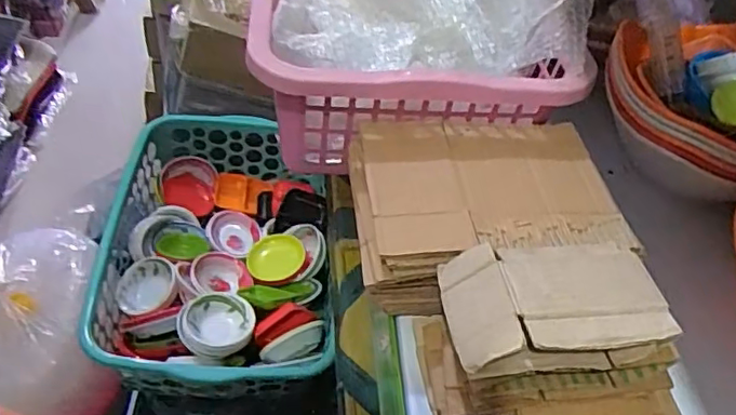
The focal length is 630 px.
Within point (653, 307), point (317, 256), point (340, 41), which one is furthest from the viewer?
point (317, 256)

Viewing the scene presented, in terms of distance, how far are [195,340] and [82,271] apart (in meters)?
0.316

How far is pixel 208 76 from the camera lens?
106.5cm

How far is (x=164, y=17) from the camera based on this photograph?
1.252m

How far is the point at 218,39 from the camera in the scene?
39.23 inches

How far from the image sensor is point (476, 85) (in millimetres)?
532

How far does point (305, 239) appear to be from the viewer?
3.068 ft

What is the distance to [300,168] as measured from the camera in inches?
24.77

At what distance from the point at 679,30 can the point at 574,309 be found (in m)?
0.410

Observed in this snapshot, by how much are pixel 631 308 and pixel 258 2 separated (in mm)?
404

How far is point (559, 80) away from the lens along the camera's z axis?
54.6 centimetres

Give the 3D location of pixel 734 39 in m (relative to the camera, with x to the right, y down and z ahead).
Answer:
(0.411, -0.189, 0.715)

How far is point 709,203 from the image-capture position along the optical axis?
627 mm

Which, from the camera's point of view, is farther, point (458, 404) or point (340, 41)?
point (340, 41)

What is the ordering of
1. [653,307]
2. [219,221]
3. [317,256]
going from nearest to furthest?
1. [653,307]
2. [317,256]
3. [219,221]

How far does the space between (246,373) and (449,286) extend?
382 millimetres

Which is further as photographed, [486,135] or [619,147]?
[619,147]

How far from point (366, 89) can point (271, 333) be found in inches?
15.75

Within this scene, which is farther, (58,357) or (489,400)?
(58,357)

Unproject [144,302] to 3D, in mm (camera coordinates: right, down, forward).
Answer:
(-310, 131, 859)

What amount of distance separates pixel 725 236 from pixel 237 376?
54.4 cm

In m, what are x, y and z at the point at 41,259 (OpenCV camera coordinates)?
(-0.516, 0.083, 0.977)

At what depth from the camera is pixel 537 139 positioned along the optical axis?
572mm
